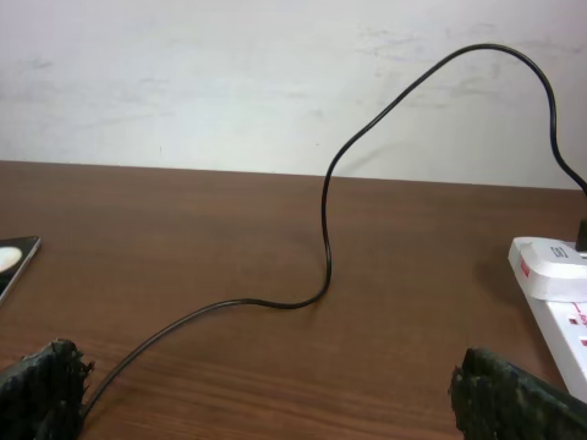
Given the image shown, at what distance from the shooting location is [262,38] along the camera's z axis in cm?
55.2

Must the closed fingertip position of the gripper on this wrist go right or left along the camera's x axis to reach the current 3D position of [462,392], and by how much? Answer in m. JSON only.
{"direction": "right", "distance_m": 0.045}

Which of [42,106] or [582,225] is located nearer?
[582,225]

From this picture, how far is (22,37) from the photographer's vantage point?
60.6cm

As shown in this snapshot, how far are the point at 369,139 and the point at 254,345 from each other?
37.9 centimetres

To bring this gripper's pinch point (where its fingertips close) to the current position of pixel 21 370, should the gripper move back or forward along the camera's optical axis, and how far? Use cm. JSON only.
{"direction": "back", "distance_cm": 2.3}

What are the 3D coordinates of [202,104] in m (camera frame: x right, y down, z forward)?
(-0.142, -0.180, 0.611)

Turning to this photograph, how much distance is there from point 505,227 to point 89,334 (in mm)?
466

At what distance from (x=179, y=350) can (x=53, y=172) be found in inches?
20.17

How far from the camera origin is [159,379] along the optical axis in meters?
0.294

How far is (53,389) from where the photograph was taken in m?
0.080

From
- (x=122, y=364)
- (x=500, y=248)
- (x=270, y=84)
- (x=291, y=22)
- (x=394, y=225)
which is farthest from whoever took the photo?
(x=270, y=84)

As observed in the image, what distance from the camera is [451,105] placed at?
55.5 cm

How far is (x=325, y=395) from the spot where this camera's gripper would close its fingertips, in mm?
211

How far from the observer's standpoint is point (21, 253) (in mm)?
437

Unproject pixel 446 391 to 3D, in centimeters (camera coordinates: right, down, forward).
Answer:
(10.9, 12.2, 28.6)

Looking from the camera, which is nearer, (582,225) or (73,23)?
(582,225)

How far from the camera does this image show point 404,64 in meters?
0.539

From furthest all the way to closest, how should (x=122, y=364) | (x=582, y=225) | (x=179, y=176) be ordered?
(x=179, y=176) → (x=582, y=225) → (x=122, y=364)

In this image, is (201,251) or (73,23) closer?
(201,251)

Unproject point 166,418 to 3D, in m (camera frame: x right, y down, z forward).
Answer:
(-0.087, 0.136, 0.266)

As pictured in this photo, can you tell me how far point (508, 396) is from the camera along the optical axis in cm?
7.7

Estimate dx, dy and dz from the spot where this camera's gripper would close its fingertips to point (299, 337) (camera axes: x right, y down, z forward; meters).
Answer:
(0.009, 0.064, 0.236)

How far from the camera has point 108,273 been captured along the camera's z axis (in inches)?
16.25

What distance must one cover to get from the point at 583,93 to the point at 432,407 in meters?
0.474

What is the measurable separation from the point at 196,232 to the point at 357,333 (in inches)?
9.55

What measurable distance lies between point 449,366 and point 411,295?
0.085 m
